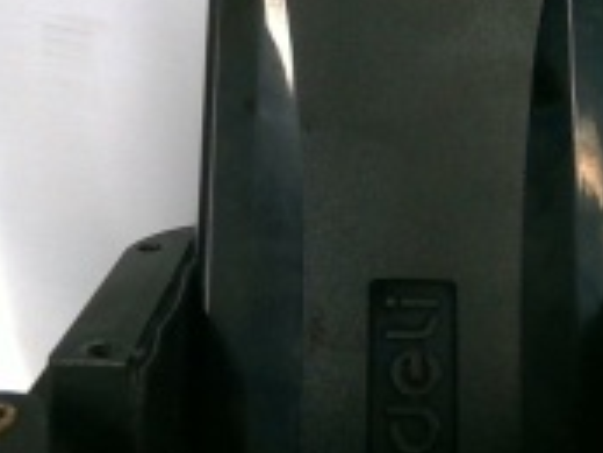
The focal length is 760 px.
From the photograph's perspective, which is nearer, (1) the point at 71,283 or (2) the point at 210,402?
(2) the point at 210,402

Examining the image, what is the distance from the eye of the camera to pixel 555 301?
0.251 feet

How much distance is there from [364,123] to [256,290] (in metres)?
0.021

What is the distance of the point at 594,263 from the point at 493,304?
12 millimetres

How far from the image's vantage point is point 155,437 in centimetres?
6.7

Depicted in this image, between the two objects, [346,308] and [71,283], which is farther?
[71,283]

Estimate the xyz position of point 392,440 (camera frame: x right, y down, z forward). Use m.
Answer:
(0.009, 0.021, 0.074)

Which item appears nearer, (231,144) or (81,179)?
(231,144)

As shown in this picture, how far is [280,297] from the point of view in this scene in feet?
0.252

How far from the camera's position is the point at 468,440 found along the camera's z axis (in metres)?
0.074

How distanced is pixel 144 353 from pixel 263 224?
0.020 metres

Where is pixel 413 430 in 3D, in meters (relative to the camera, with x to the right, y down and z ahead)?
(0.011, 0.020, 0.074)

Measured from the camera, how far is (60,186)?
115 mm

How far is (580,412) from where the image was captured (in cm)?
7.5

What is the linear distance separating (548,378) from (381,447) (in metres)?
0.018

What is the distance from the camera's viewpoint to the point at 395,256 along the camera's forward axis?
0.077 meters

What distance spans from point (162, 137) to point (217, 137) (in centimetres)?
3.9

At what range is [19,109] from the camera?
11.7 centimetres

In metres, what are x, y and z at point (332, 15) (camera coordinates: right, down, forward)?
(0.003, -0.023, 0.081)

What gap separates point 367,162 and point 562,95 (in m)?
0.022

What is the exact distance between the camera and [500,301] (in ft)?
0.251
